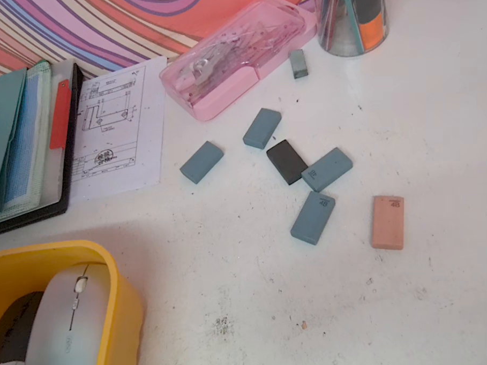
Input: What is the real-world size of the pink case at its longest? Tell me briefly.
Output: Looks like 7.9 inches.
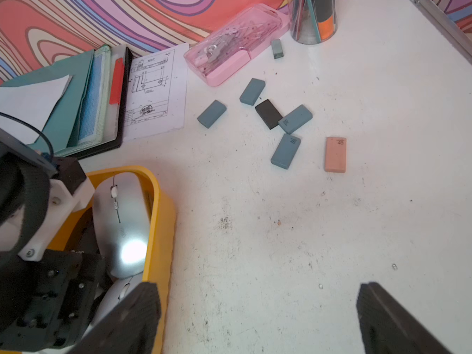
Input: What is the real-world size of the grey mouse at column 120, row 202 at its longest? Tell me briefly.
Output: Looks like 4.5 inches.
